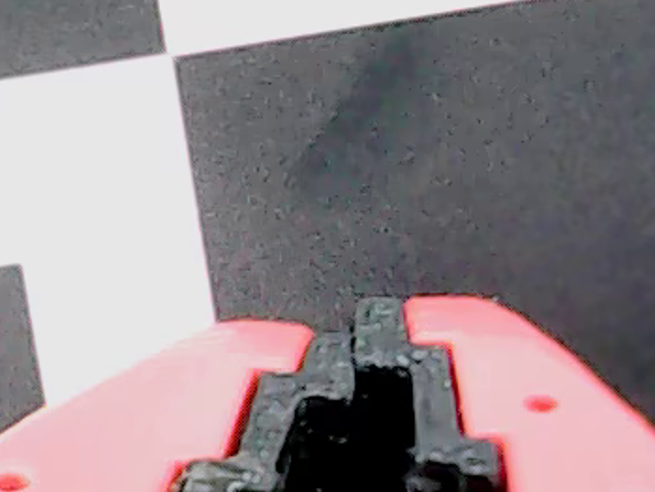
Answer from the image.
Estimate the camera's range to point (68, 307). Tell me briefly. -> The depth of point (68, 307) is 3.5 inches.
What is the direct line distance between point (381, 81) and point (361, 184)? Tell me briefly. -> The estimated distance from point (361, 184) to point (381, 81) is 0.3 inches.
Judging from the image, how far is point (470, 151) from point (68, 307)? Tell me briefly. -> The straight-line distance between point (470, 151) and point (68, 307) is 1.2 inches.
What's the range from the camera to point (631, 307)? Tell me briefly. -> The distance from the camera to point (631, 307) is 3.5 inches.
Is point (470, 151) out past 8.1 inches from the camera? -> no
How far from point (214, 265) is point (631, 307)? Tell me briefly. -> In the real scene, point (631, 307) and point (214, 265) are separated by 1.2 inches, point to point.
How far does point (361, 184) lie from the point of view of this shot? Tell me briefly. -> Measured from the camera, point (361, 184) is 3.5 inches away.
